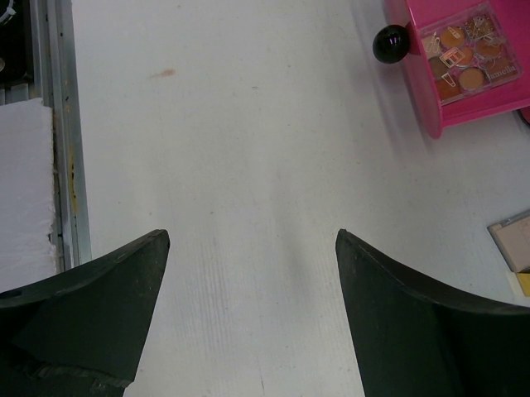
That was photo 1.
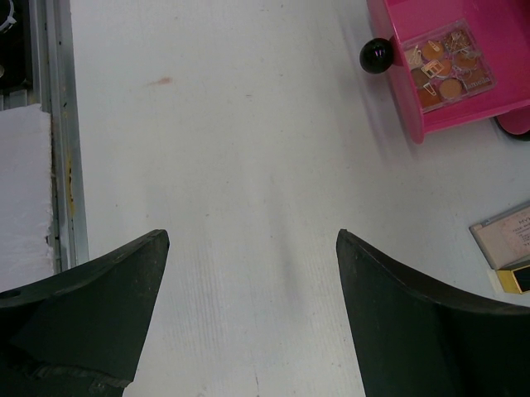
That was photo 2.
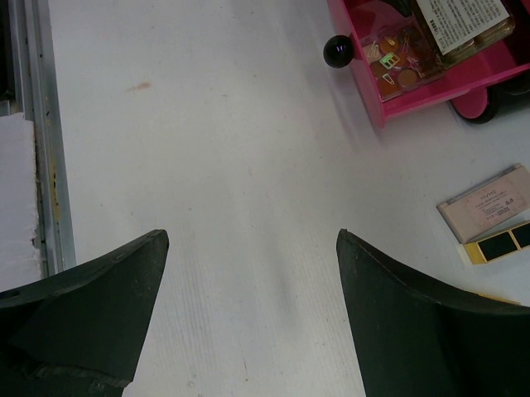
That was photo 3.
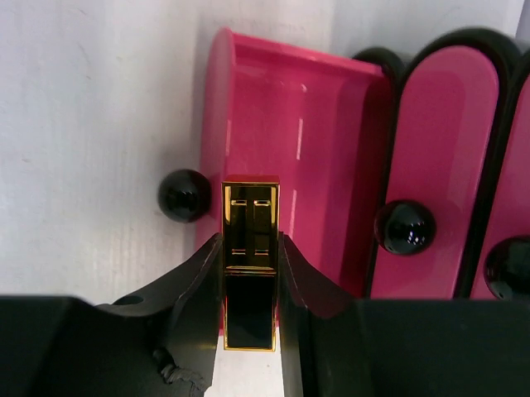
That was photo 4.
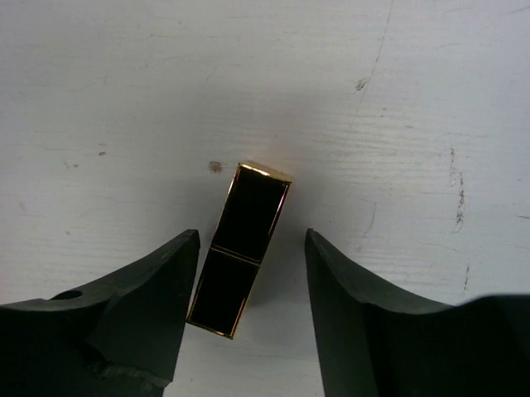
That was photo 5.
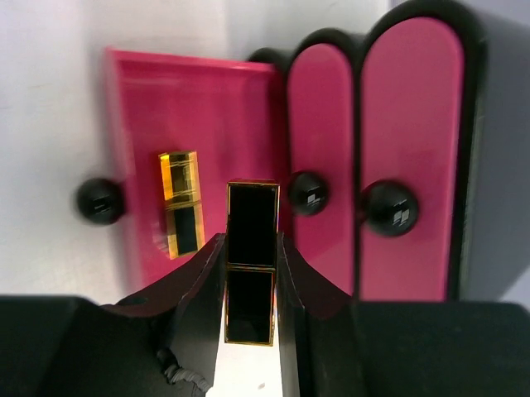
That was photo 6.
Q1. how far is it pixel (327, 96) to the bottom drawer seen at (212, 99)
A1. ~3.7 inches

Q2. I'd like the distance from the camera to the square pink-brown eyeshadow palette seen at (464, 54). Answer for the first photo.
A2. The camera is 10.8 inches from the square pink-brown eyeshadow palette seen at (464, 54).

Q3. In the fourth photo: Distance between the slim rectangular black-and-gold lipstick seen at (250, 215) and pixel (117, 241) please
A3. I'd say 3.9 inches.

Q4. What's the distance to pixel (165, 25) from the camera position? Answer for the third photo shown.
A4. Looks like 16.6 inches.

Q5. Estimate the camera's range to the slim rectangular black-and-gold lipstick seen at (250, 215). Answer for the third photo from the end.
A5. About 5.4 inches.

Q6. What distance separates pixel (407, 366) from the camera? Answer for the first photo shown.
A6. Depth: 3.1 inches.

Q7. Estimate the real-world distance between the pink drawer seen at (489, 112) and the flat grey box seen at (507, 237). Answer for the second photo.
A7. 5.1 inches or so.

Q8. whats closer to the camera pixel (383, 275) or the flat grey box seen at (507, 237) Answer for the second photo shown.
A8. Pixel (383, 275) is closer.

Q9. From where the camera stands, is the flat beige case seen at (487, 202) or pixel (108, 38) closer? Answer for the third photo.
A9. The flat beige case seen at (487, 202) is closer.

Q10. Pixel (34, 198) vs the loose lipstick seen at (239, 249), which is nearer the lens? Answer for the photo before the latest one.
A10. Closer: the loose lipstick seen at (239, 249)

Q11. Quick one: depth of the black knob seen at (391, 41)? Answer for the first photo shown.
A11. Looks like 10.4 inches.

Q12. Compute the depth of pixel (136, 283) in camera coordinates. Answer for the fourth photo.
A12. I'd estimate 8.0 inches.

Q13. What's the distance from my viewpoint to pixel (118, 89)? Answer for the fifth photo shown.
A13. That's 5.8 inches.

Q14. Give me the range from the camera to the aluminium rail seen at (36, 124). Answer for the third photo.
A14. I'd say 15.6 inches.

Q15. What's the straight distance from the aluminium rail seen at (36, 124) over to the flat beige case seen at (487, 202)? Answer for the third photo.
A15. They're about 20.8 inches apart.

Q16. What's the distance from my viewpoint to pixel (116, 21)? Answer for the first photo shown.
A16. Depth: 15.3 inches.

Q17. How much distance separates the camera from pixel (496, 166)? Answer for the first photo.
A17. I'd estimate 12.4 inches.

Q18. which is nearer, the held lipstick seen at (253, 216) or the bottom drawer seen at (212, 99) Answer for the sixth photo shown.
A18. The held lipstick is closest.

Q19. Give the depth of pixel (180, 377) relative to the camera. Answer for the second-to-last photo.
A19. Roughly 6.7 inches from the viewpoint.

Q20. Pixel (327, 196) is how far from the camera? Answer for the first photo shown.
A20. 12.9 inches from the camera.

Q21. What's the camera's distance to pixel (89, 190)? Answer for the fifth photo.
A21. That's 6.1 inches.

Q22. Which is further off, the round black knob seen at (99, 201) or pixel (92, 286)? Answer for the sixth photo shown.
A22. Pixel (92, 286) is the farther one.

